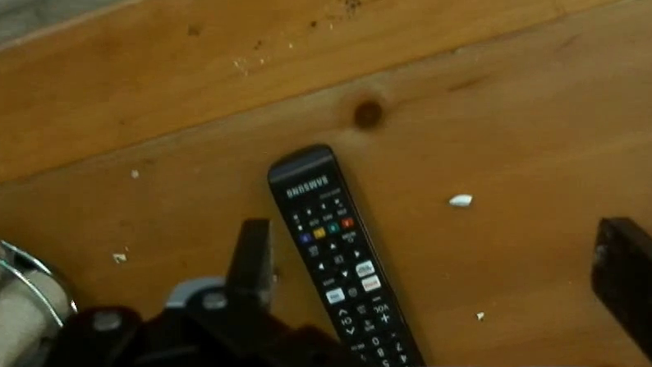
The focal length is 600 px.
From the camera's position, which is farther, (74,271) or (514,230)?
(74,271)

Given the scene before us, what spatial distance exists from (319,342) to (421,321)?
309 mm

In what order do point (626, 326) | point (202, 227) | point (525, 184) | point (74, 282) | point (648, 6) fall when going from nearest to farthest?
point (626, 326) → point (648, 6) → point (525, 184) → point (202, 227) → point (74, 282)

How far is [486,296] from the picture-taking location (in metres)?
0.380

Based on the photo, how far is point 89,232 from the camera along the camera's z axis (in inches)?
16.10

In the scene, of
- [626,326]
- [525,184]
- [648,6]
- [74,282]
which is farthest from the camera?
[74,282]

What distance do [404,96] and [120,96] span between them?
176mm

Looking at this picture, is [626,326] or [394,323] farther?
[394,323]

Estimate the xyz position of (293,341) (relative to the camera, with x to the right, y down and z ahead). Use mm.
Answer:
(-5, 25, 96)

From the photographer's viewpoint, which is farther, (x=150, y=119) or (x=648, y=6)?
(x=150, y=119)

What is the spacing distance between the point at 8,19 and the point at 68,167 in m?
1.128

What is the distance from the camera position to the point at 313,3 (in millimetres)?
339

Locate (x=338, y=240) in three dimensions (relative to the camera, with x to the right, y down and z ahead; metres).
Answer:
(0.007, 0.034, 0.353)

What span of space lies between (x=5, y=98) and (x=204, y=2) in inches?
5.90

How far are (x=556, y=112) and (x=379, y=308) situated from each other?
0.153 m

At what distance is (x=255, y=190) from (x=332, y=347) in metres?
0.290

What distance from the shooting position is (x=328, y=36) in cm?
34.4

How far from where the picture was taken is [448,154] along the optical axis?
354mm

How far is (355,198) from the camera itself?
37.2 cm

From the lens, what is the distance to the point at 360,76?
348mm

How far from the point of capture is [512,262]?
0.370 m

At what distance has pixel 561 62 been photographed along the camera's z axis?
330 millimetres

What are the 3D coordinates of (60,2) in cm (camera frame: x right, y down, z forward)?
(-57.7, -39.3, 129.4)
